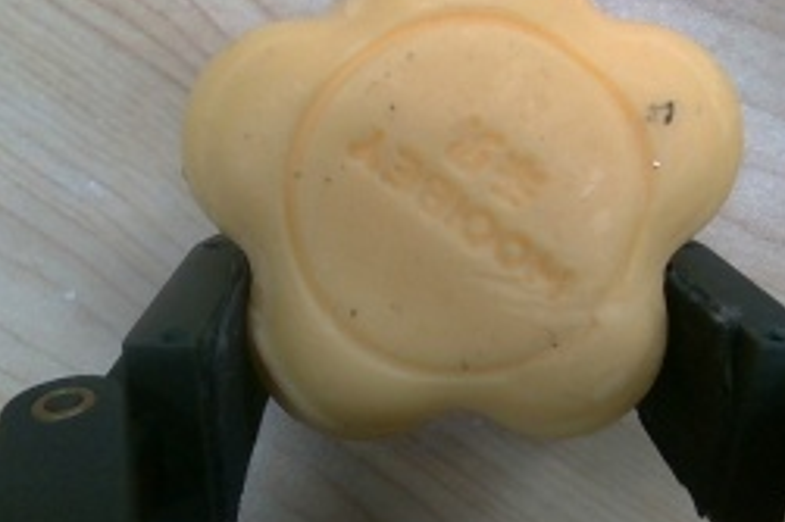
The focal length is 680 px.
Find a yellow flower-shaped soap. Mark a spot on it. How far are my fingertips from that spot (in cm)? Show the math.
Where the fingertips would meet: at (459, 295), depth ≈ 11.2 cm
Yellow flower-shaped soap: at (464, 142), depth ≈ 6.5 cm
Forward = object depth − fingertip depth = 6.5 − 11.2 = -4.7 cm
Right of the fingertips ≈ -0.3 cm
Down from the fingertips ≈ -1.7 cm
Total distance = √(forward² + right² + down²) = √((-4.7)² + (-0.3)² + (-1.7)²) = 5.0 cm
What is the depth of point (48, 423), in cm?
6.2
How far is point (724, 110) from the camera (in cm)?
7.1
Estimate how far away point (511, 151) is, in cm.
6.5
